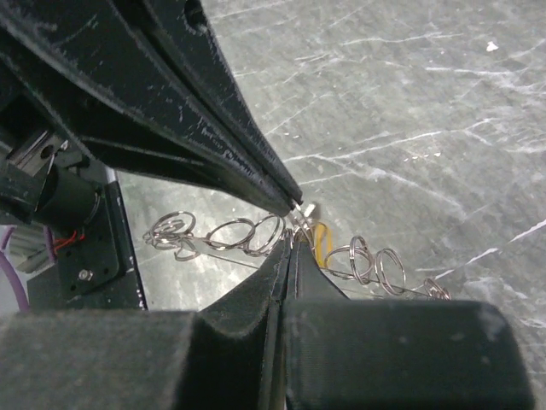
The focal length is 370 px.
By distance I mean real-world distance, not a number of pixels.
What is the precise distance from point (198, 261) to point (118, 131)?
262 millimetres

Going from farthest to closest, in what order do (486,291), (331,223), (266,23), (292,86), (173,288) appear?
(266,23)
(292,86)
(173,288)
(331,223)
(486,291)

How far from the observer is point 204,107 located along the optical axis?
0.383ft

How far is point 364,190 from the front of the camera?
1.147 feet

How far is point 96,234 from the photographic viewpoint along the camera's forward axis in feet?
1.37

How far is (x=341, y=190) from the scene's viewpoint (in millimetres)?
357

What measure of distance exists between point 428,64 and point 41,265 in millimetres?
477

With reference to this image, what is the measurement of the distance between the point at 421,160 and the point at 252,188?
0.25m

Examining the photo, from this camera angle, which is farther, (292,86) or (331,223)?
(292,86)

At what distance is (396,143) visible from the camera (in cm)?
35.6

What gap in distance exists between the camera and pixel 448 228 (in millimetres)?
313

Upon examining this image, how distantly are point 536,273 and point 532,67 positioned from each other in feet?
0.67

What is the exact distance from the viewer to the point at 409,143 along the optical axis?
352mm

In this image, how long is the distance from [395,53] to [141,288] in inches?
14.46

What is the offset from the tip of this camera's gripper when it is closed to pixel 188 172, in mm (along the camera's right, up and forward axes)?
(-43, 31, 6)

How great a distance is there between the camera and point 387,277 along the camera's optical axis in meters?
0.32

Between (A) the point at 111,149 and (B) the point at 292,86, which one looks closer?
(A) the point at 111,149

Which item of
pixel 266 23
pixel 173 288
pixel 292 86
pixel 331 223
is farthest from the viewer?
pixel 266 23

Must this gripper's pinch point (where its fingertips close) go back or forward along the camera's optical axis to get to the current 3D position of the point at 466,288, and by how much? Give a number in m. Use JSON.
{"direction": "forward", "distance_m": 0.142}

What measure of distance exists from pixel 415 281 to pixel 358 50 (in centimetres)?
26.2

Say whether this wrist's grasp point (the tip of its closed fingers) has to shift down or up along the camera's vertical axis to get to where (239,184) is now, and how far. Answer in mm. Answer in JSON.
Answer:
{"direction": "up", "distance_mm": 26}

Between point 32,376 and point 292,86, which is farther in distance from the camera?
point 292,86

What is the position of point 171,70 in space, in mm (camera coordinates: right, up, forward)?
(-28, 38, 106)

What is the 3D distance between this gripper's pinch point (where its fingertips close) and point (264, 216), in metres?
0.23

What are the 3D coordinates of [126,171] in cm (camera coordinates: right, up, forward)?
(-5.8, 1.4, 15.4)

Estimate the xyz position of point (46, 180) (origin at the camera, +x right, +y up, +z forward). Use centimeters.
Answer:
(-21.3, 2.3, 36.9)

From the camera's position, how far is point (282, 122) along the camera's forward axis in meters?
0.41
